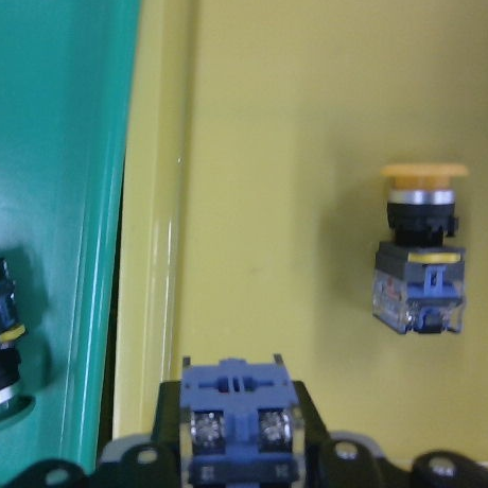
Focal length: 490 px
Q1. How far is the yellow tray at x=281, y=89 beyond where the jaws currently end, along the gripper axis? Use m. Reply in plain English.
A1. Only counting the approach direction, the yellow tray at x=281, y=89 is forward of the fingertip plane by 0.099 m.

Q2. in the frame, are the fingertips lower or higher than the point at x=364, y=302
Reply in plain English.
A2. In the frame, the fingertips appear lower than the point at x=364, y=302.

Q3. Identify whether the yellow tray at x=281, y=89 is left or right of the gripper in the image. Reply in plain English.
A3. Aligning the TCP with the yellow tray at x=281, y=89 requires a shift to the right.

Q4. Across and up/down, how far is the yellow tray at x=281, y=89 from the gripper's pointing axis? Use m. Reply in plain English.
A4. In the gripper frame, pointing the fingers straight at the yellow tray at x=281, y=89 calls for a shift of 0.031 m right and 0.119 m up.

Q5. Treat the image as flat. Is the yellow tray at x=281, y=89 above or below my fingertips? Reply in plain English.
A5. The yellow tray at x=281, y=89 appears above the fingertips in the image.

